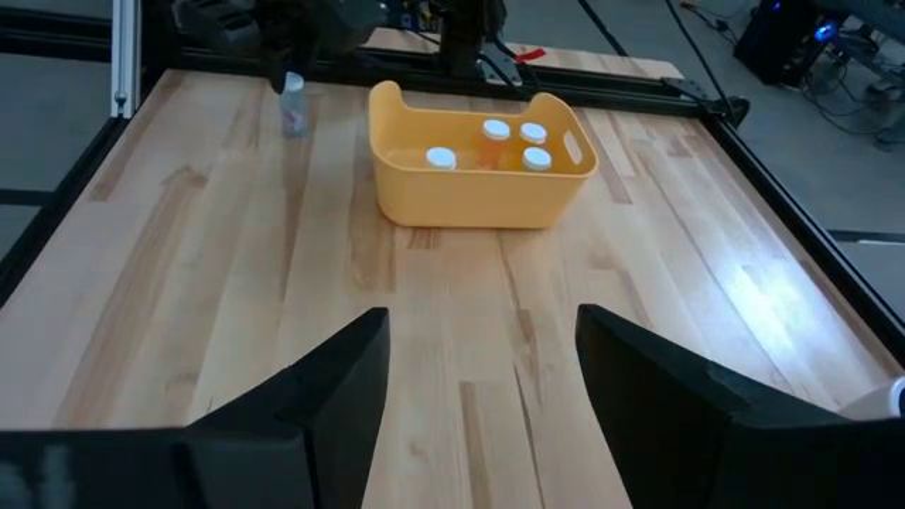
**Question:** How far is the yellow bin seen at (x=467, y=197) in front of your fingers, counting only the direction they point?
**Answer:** about 289 mm

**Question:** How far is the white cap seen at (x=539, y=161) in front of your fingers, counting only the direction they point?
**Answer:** about 328 mm

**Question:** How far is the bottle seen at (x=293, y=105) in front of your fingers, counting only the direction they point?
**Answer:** about 400 mm

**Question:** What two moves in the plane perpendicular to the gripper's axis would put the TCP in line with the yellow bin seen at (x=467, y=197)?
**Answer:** right by 3 mm, then down by 40 mm

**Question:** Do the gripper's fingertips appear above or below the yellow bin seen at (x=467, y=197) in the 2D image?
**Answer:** below

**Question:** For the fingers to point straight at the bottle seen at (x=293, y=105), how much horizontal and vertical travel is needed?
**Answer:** left by 173 mm, then up by 30 mm

